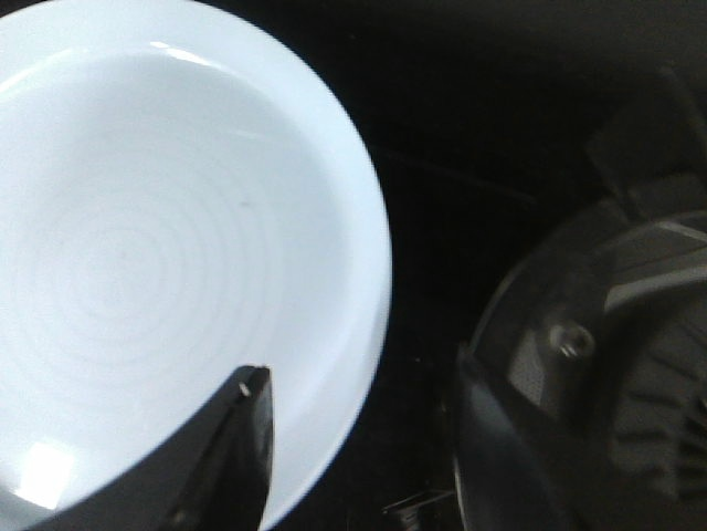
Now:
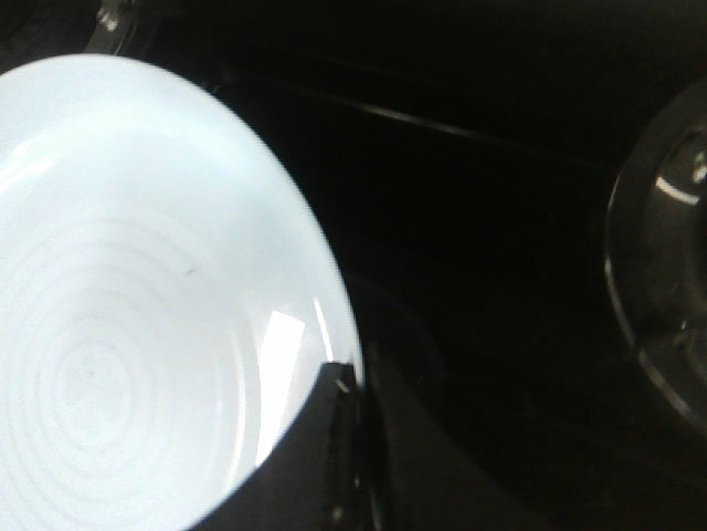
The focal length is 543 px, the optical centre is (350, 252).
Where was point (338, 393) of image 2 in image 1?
on the gripper
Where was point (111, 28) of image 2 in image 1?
out of view
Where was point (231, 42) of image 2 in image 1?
out of view
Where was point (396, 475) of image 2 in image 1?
on the gripper
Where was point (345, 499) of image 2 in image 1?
on the gripper
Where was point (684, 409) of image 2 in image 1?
out of view
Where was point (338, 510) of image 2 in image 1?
on the gripper
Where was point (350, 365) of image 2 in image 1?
on the gripper
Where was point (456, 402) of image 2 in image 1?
out of view
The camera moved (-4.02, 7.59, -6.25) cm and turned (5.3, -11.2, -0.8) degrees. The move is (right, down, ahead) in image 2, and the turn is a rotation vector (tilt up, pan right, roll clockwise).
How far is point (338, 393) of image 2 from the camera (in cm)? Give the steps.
In image 1: it moves with the camera, so can't triangulate
Depth ≈ 9.7 cm
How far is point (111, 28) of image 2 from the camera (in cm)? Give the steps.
In image 1: out of view, so can't triangulate
Depth ≈ 30.8 cm
